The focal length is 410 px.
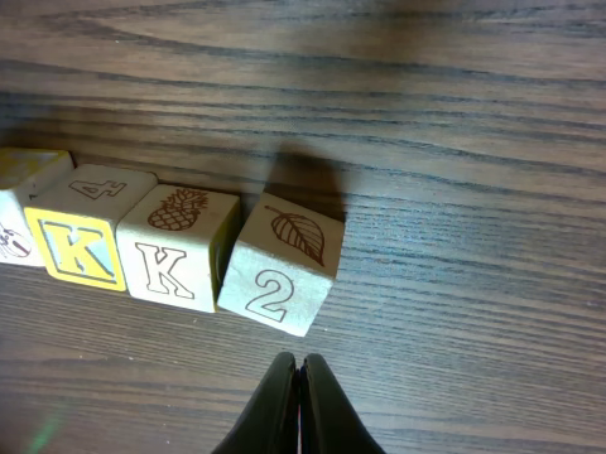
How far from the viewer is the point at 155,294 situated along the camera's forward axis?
13.3 centimetres

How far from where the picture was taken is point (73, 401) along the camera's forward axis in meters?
0.253

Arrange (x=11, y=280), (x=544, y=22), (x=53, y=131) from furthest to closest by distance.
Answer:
(x=11, y=280) → (x=53, y=131) → (x=544, y=22)

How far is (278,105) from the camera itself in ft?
0.395

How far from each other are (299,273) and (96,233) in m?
0.063

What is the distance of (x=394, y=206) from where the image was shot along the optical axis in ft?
0.434

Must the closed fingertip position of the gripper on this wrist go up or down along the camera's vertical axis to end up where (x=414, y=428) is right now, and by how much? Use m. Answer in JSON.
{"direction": "down", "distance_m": 0.063}

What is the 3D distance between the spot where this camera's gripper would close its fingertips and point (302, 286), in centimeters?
2.9

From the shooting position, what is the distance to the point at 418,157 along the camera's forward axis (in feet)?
0.398

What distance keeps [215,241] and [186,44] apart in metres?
0.057

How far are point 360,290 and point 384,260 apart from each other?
0.68 inches

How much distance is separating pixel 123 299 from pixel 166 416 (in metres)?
0.096

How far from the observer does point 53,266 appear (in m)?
0.135

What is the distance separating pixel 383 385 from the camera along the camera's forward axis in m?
0.185

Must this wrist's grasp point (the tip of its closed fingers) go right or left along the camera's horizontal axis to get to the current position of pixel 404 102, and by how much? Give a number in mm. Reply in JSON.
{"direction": "right", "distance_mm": 30}

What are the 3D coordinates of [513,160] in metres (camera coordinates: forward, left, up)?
(0.117, -0.060, 0.019)

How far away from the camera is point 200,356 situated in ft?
0.654

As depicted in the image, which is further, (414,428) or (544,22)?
(414,428)

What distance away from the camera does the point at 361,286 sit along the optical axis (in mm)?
154

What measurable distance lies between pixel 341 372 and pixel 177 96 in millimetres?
134

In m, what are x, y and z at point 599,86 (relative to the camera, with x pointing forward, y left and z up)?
(0.102, -0.074, 0.035)

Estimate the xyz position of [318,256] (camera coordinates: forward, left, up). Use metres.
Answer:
(0.120, -0.005, -0.009)

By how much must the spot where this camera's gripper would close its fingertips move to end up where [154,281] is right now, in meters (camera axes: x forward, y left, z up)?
(0.034, 0.045, 0.017)

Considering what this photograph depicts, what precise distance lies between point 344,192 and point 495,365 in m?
0.097

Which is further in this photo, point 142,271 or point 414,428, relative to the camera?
point 414,428

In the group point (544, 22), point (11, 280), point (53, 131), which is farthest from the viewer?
point (11, 280)
